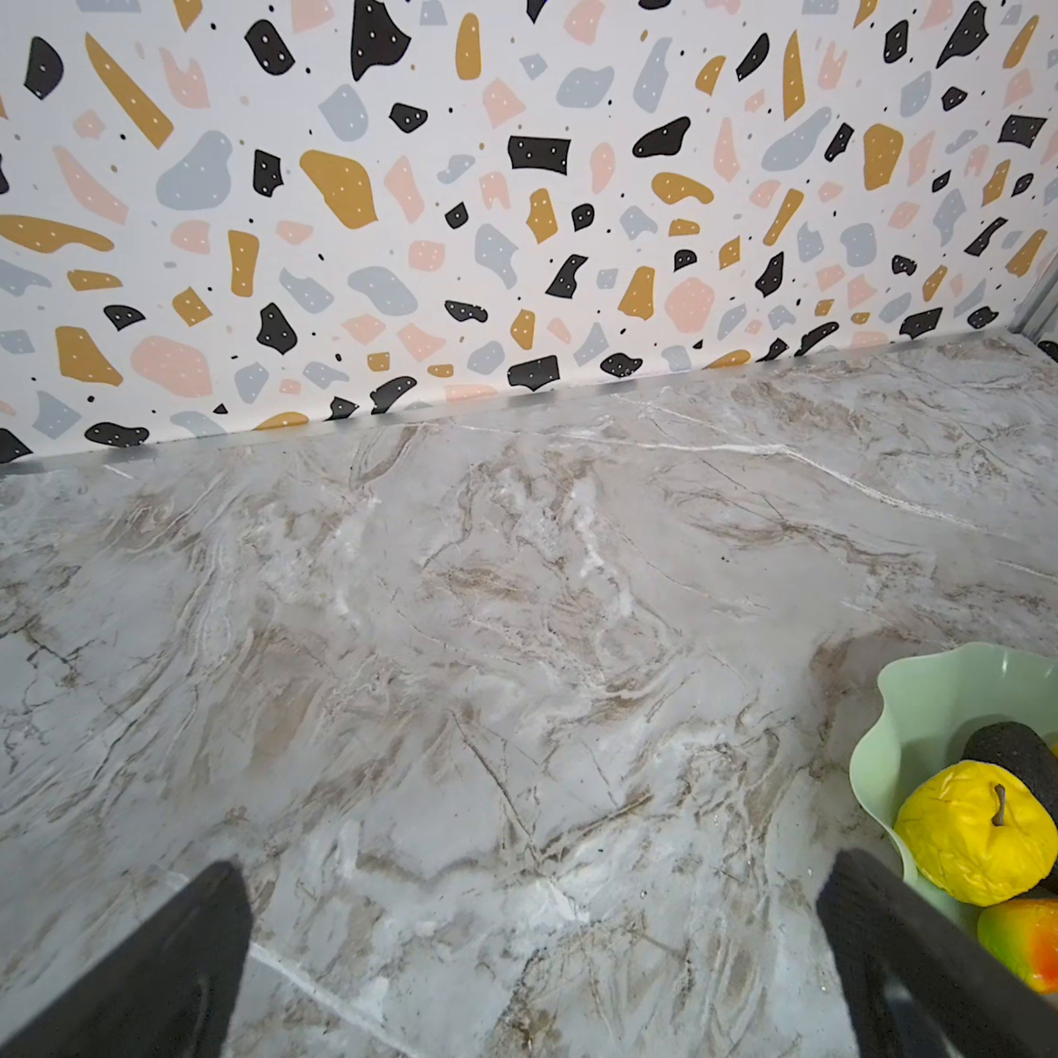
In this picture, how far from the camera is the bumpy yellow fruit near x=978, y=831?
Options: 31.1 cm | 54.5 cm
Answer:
31.1 cm
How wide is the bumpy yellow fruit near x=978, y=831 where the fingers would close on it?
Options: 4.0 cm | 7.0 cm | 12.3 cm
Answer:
7.0 cm
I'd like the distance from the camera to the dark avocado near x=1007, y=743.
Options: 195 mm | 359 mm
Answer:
359 mm
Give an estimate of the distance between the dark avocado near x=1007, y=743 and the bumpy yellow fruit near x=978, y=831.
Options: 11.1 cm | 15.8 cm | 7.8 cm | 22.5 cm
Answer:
7.8 cm
